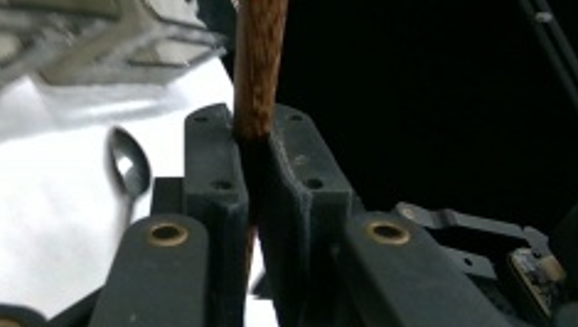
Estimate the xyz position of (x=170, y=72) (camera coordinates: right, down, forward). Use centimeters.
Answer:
(-8.2, -6.3, 36.0)

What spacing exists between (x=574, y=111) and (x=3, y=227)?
3.446 ft

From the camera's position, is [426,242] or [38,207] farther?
[38,207]

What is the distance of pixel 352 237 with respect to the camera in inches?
2.87

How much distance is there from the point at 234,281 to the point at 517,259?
163mm

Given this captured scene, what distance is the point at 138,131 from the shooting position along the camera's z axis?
0.337 metres

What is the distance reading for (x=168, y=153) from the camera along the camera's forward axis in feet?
1.180

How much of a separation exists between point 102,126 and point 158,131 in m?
0.062

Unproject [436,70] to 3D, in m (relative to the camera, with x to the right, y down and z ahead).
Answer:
(0.284, -0.186, 1.095)

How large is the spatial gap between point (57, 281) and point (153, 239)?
0.609ft

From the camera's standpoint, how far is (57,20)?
0.588 feet

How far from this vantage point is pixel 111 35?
24.9cm

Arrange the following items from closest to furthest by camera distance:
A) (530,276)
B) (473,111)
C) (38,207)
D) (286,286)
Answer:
(286,286)
(530,276)
(38,207)
(473,111)

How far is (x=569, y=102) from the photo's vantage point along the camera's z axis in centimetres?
104.6

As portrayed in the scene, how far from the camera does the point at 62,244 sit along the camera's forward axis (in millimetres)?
240

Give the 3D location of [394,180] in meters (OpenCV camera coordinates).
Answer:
(0.212, 0.033, 1.165)

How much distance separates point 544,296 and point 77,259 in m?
0.190

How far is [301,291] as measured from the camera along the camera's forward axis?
8.0 cm

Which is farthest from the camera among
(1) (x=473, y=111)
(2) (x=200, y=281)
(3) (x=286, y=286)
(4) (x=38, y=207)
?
(1) (x=473, y=111)

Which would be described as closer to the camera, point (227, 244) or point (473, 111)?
point (227, 244)

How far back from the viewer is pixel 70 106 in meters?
0.281

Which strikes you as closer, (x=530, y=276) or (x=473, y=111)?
(x=530, y=276)

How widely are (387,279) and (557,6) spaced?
43.10 inches
